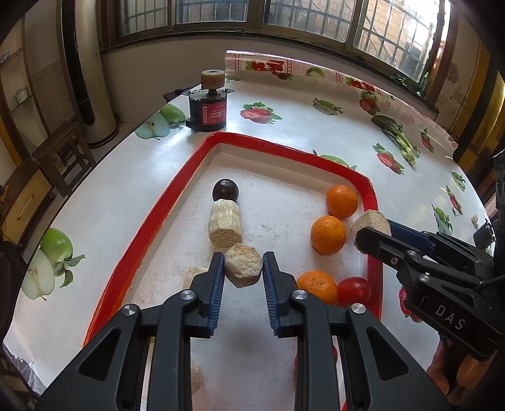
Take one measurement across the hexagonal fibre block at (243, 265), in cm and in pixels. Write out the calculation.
Real span: about 2.7 cm
Edge pixels: (243, 244), (243, 287)
Apparent span = 287 - 244 = 43 px
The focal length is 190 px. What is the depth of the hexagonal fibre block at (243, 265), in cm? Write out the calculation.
Depth = focal length * real span / apparent span = 190 * 2.7 / 43 = 11.9 cm
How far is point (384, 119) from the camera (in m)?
0.373
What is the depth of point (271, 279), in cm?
9.4
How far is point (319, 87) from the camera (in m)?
0.411
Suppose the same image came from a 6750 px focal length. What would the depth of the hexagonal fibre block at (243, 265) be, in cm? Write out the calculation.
Depth = focal length * real span / apparent span = 6750 * 2.7 / 43 = 423.8 cm
